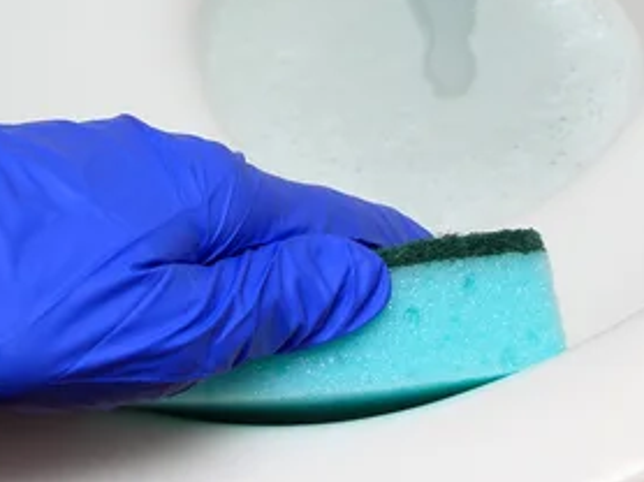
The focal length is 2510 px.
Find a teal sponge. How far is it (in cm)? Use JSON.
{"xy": [408, 341], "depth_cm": 53.2}
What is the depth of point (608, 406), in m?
0.490
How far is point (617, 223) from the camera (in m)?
0.641
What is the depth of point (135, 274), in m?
0.493
